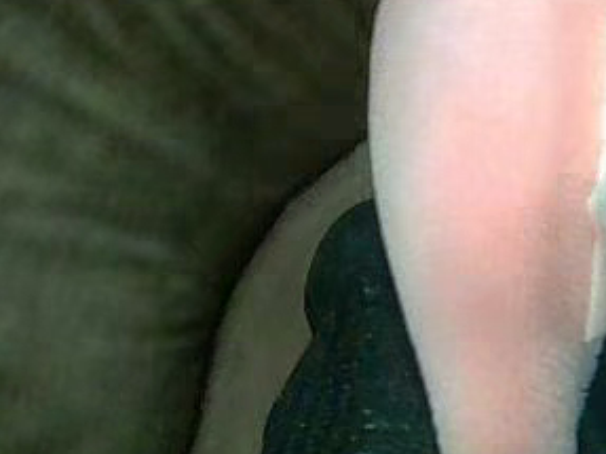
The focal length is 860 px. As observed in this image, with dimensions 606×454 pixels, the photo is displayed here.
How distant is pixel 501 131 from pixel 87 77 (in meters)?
0.541

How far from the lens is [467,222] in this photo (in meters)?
0.063

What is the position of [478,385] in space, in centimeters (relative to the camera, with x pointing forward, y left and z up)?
(6.1, -1.3, -1.1)

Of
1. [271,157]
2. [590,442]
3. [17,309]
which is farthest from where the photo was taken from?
[271,157]

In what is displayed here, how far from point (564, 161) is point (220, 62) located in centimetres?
54.7

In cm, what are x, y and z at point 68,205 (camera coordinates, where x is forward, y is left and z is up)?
(57.5, 15.0, 1.4)

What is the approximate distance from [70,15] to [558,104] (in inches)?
21.24

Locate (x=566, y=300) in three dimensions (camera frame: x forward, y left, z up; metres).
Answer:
(0.060, -0.019, -0.005)

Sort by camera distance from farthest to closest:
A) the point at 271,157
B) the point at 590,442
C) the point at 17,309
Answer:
the point at 271,157 → the point at 17,309 → the point at 590,442

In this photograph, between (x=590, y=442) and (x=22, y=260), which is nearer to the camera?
(x=590, y=442)

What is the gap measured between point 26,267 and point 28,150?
0.073 m

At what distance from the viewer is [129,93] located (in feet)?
1.925

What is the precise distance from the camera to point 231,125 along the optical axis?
24.38 inches

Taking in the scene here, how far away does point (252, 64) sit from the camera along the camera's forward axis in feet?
1.958

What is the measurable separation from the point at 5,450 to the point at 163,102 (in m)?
0.238

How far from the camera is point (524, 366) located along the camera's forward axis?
60 millimetres

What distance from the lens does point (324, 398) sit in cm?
6.5

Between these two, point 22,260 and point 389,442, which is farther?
point 22,260

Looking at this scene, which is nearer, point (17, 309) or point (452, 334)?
point (452, 334)

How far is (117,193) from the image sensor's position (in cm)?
59.5

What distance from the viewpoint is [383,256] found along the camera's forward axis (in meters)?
0.068

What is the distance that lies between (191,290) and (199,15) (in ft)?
0.649

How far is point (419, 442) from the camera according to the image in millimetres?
60
